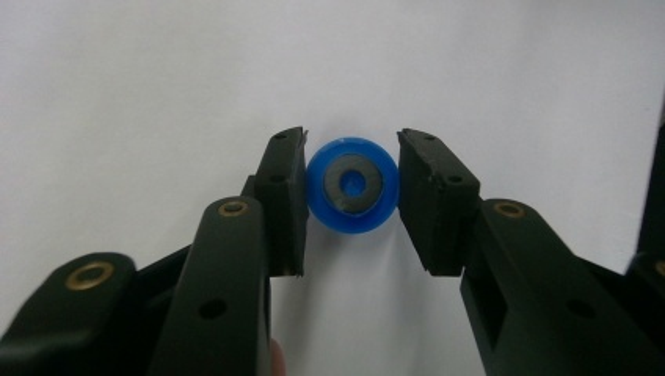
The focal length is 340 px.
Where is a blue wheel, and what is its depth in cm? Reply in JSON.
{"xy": [352, 168], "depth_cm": 9.8}
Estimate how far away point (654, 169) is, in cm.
14.0
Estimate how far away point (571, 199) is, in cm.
13.5
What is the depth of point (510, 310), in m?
0.061
